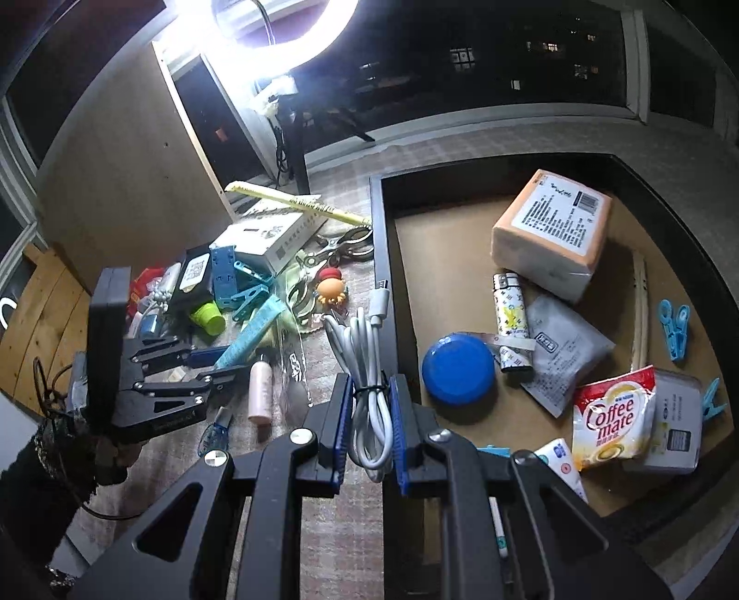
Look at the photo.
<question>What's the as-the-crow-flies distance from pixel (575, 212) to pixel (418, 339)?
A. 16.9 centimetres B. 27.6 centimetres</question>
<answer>A.</answer>
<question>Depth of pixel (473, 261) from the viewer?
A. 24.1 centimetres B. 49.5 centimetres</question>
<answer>A.</answer>
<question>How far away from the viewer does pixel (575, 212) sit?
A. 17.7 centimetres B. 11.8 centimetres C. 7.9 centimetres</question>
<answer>A.</answer>
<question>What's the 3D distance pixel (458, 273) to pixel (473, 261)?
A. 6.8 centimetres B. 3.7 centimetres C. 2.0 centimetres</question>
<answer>C.</answer>
